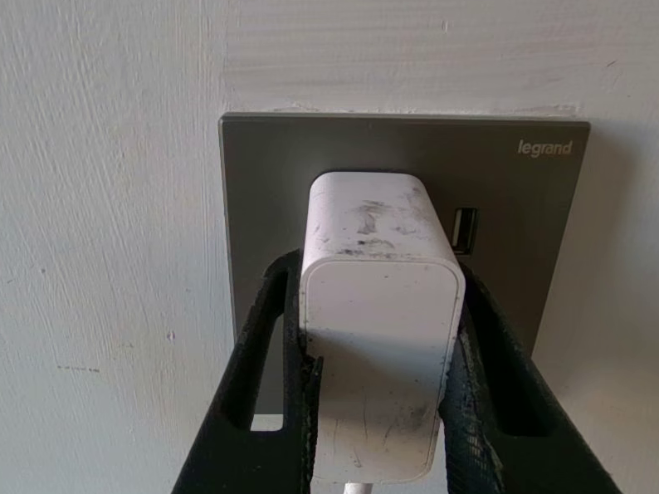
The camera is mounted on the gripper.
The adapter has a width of 28 millimetres.
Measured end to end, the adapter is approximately 70 millimetres.
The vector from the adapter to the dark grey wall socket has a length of 56 millimetres.
